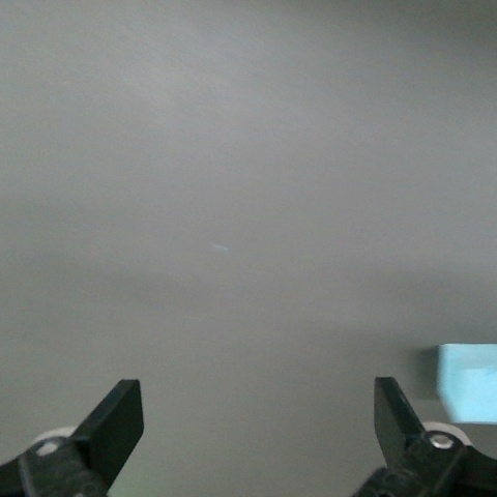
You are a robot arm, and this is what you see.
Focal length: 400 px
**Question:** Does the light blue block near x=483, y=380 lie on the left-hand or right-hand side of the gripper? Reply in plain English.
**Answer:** In the photo, the light blue block near x=483, y=380 is found to the right of the gripper.

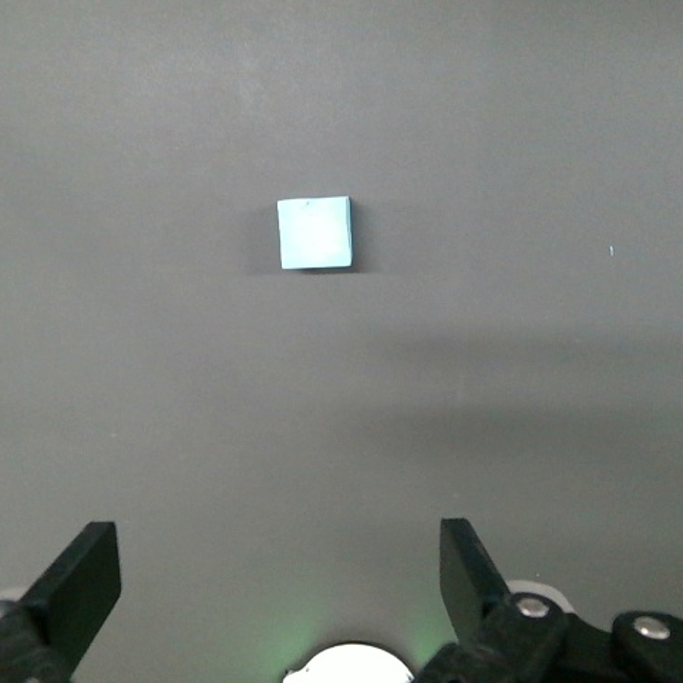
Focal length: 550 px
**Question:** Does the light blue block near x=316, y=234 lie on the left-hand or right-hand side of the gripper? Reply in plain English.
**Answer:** In the photo, the light blue block near x=316, y=234 is found to the right of the gripper.

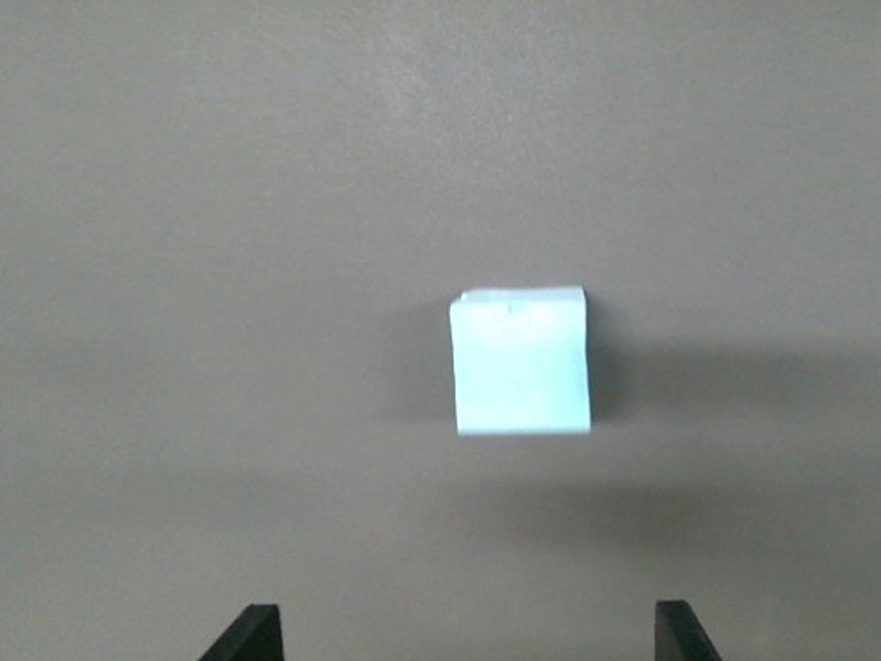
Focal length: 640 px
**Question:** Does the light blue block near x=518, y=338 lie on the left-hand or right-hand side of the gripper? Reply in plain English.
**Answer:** In the photo, the light blue block near x=518, y=338 is found to the right of the gripper.

